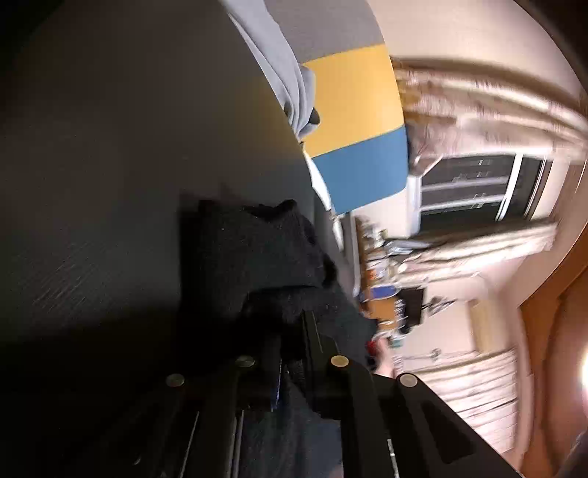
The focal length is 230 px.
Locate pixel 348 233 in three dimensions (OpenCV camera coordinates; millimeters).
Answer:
(296, -109, 1108)

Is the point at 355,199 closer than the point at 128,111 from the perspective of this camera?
No

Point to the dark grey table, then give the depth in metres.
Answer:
(129, 147), 0.065 metres

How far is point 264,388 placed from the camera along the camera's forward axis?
0.228 feet

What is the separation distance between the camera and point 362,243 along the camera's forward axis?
148.8 cm

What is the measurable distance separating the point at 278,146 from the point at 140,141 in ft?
0.586

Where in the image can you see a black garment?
(257, 250)

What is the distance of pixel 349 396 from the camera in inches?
2.42

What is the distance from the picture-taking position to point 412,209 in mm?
1505

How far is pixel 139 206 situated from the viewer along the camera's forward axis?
0.233ft

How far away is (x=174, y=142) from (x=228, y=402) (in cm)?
11.1

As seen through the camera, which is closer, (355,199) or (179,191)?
(179,191)

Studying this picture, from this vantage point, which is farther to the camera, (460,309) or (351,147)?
(460,309)

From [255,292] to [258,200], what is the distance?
0.265 feet

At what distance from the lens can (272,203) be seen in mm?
190

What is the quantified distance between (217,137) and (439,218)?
6.963ft

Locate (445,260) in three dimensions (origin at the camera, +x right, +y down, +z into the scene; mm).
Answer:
(1320, 40, 1591)

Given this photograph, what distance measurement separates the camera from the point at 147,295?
0.070 meters

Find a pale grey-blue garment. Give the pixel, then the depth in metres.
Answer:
(283, 63), 0.425 metres

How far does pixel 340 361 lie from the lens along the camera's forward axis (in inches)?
3.06
